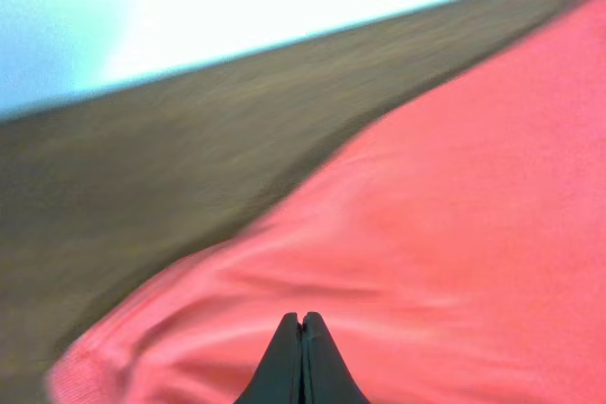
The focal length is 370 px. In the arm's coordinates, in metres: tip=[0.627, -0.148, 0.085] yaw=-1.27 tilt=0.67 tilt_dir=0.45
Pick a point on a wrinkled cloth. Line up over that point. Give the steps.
Wrinkled cloth: at (466, 241)
Where the gripper would land: (325, 306)
Gap right in the picture ~ 0.071 m
Gap up in the picture ~ 0.032 m
Picture right, in the arm's axes = (cos(yaw), sin(yaw)) = (cos(-1.27), sin(-1.27)) = (0.296, -0.955)
Picture up, in the arm's axes = (-sin(yaw), cos(yaw)) = (0.955, 0.296)
Move = gap right * picture right + gap up * picture up = 0.071 * (0.296, -0.955) + 0.032 * (0.955, 0.296) = (0.052, -0.058) m
Target = tip + move = (0.627, -0.148) + (0.052, -0.058) = (0.679, -0.206) m
Distance to move = sqrt(0.052**2 + (-0.058)**2) = 0.078 m
Lined up to begin with (within 0.02 m)? 0.078 >= 0.02, so no
